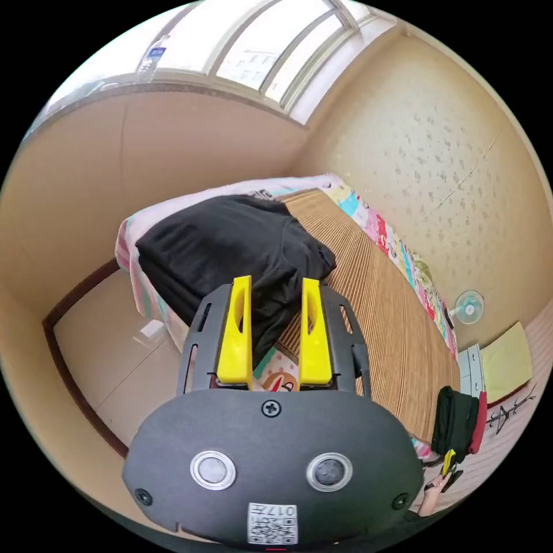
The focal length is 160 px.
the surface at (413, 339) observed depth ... 589 mm
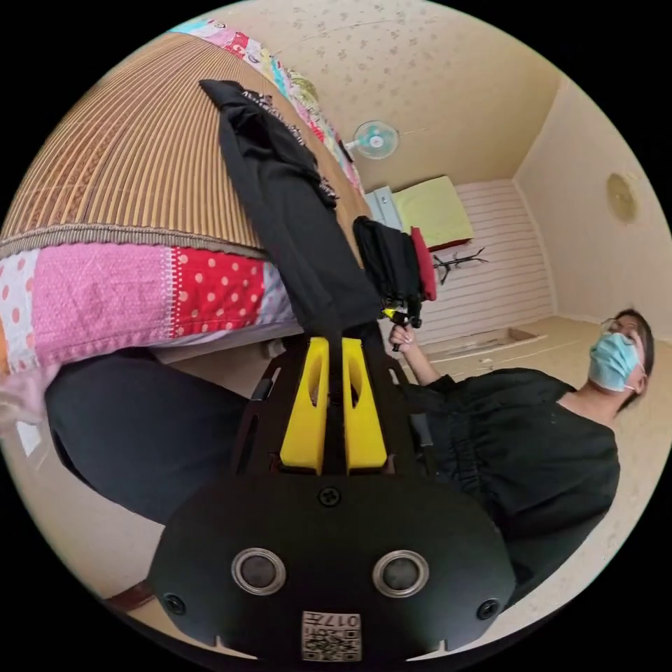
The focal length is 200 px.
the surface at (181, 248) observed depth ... 129 mm
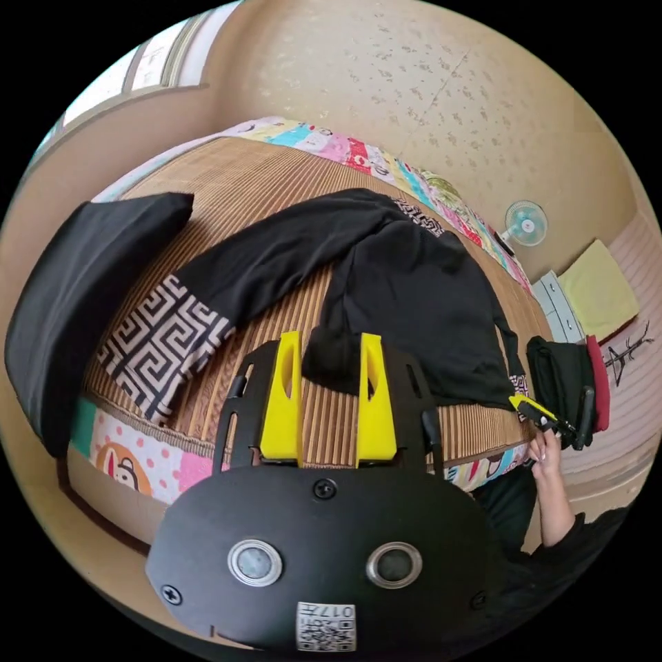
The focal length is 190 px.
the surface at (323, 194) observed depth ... 402 mm
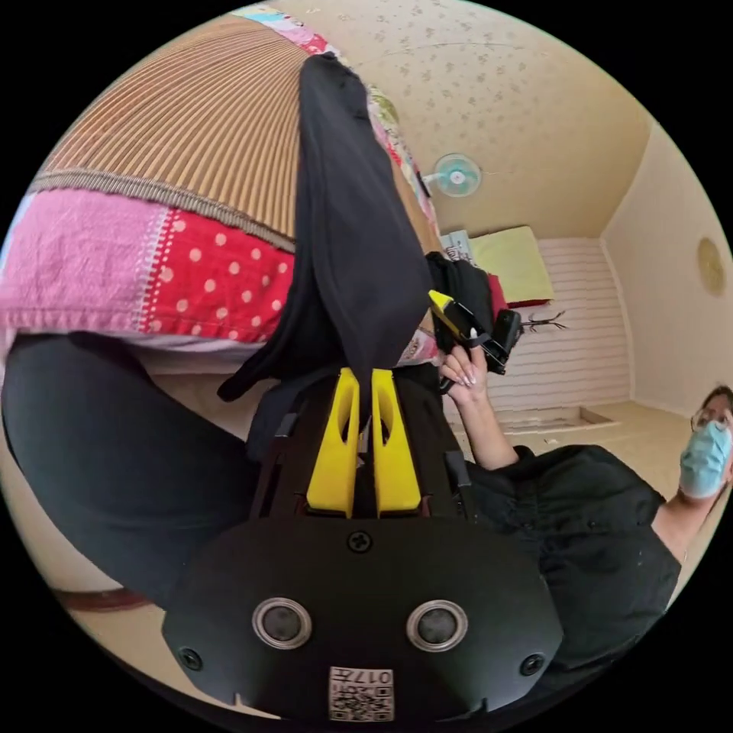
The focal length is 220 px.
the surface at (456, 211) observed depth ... 1826 mm
